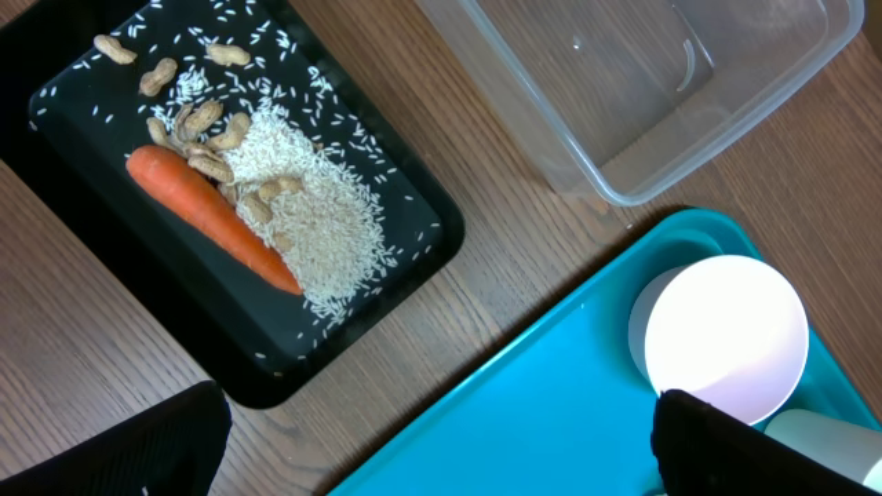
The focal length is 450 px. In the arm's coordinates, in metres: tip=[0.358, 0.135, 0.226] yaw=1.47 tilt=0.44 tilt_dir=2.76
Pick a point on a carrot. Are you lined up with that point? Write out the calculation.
Carrot: at (214, 218)
Where the gripper would land: (400, 285)
Gap right in the image ≈ -0.120 m
Gap up in the image ≈ 0.045 m
Image right, in the arm's axes = (cos(yaw), sin(yaw)) = (cos(1.47), sin(1.47)) = (0.101, 0.995)
Image up, in the arm's axes = (-sin(yaw), cos(yaw)) = (-0.995, 0.101)
Move = gap right · image right + gap up · image up = -0.120 · (0.101, 0.995) + 0.045 · (-0.995, 0.101) = (-0.057, -0.115) m
Target = tip + move = (0.358, 0.135) + (-0.057, -0.115) = (0.301, 0.020) m
Distance to move = √((-0.057)² + (-0.115)²) = 0.128 m
Lined up (within 0.02 m)? 0.128 ≥ 0.02, so no
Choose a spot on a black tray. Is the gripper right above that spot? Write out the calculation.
Black tray: at (95, 193)
Where the gripper would land: (400, 285)
Gap right in the image ≈ -0.204 m
Gap up in the image ≈ 0.061 m
Image right, in the arm's axes = (cos(yaw), sin(yaw)) = (cos(1.47), sin(1.47)) = (0.101, 0.995)
Image up, in the arm's axes = (-sin(yaw), cos(yaw)) = (-0.995, 0.101)
Move = gap right · image right + gap up · image up = -0.204 · (0.101, 0.995) + 0.061 · (-0.995, 0.101) = (-0.081, -0.197) m
Target = tip + move = (0.358, 0.135) + (-0.081, -0.197) = (0.277, -0.062) m
Distance to move = √((-0.081)² + (-0.197)²) = 0.213 m
Lined up (within 0.02 m)? 0.213 ≥ 0.02, so no
